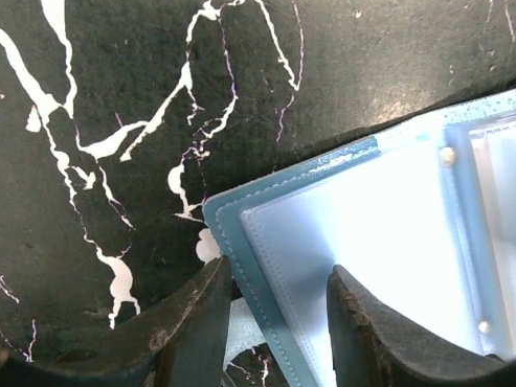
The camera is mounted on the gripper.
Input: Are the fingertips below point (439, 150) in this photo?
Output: yes
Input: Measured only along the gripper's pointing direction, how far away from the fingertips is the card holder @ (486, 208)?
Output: 1.4 centimeters
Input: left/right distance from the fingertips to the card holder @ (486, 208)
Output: right: 6.8 centimeters
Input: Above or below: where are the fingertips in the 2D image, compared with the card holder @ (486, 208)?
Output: below
